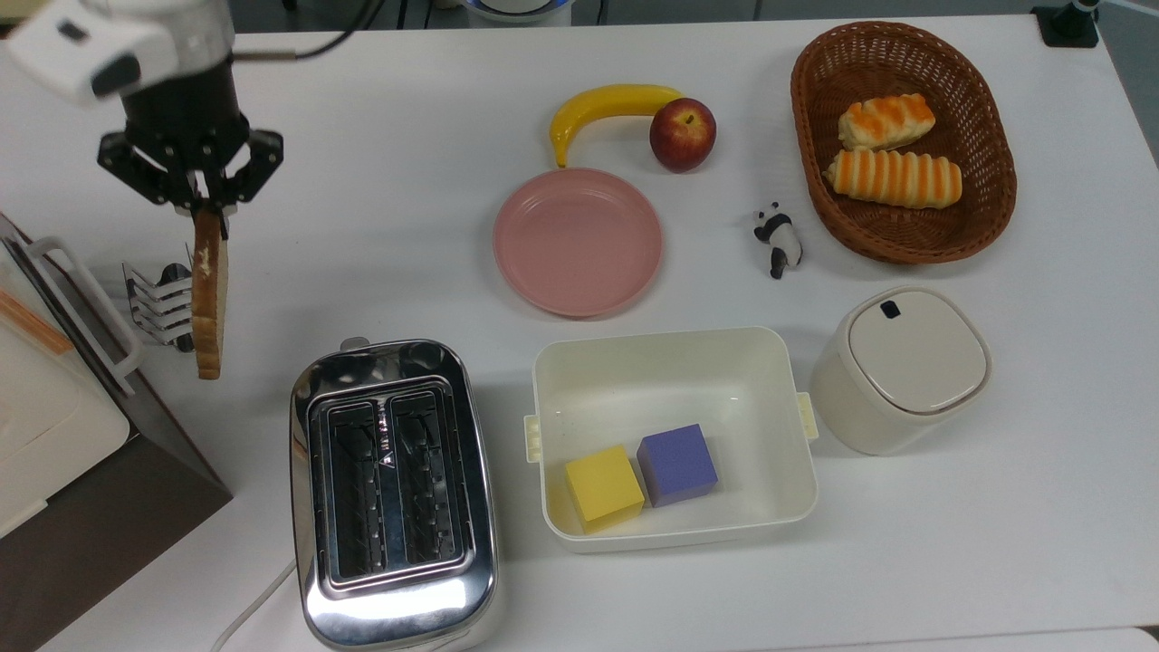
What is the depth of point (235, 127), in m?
0.586
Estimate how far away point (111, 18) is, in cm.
47.2
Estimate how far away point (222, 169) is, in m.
0.612
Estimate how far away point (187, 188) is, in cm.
61.9
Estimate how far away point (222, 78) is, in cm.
54.5
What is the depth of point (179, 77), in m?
0.525
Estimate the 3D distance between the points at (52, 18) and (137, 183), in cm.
15.2
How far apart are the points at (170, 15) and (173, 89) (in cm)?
5.7
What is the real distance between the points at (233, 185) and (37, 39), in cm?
18.3
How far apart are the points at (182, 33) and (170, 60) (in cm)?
1.8
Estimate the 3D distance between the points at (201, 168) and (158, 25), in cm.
14.7
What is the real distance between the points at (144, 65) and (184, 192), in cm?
14.7
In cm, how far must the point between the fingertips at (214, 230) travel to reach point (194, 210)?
3.6
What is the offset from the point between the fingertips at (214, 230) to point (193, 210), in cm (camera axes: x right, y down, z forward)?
-0.1, -1.2, -3.5
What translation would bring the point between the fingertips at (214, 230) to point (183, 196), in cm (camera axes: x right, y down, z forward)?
-0.2, -2.0, -4.9
